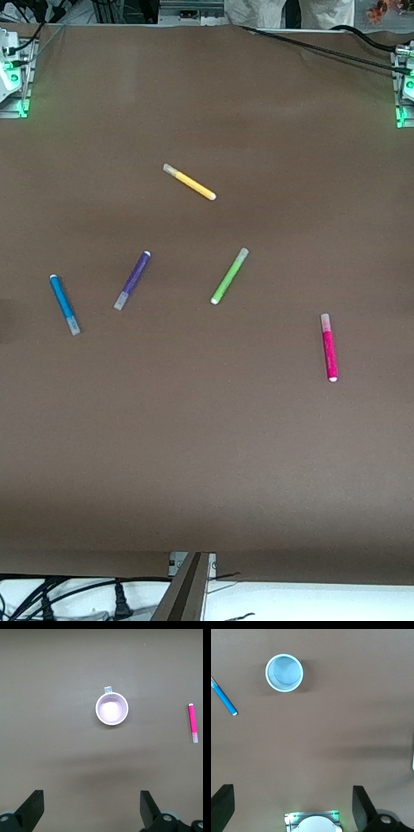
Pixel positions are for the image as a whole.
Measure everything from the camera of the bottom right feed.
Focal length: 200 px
forward gripper travel left to the blue cup at pixel x=284, y=673: 422 mm.
wrist-cam gripper alignment to the blue cup at pixel x=284, y=673: 54 mm to the left; 136 mm up.
